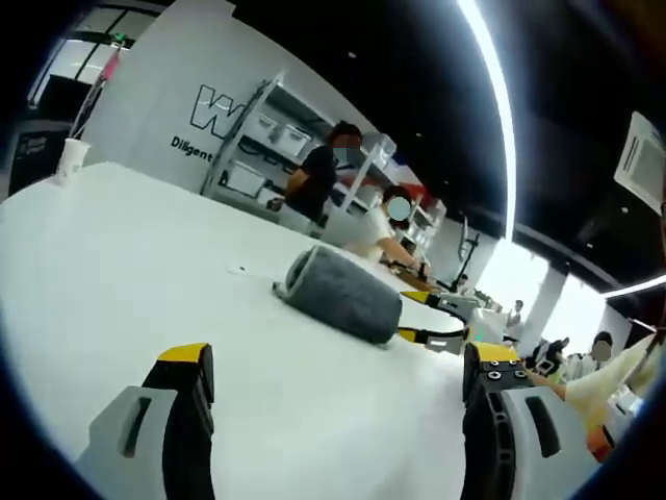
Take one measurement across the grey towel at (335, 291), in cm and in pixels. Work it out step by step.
Actual span ≈ 19.5 cm
Edges: (292, 267), (396, 325)
Span in pixels = sqrt((396 - 292)^2 + (325 - 267)^2) = 119 px
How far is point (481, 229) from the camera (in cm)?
488.5
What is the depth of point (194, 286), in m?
0.22
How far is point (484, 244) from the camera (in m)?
4.72
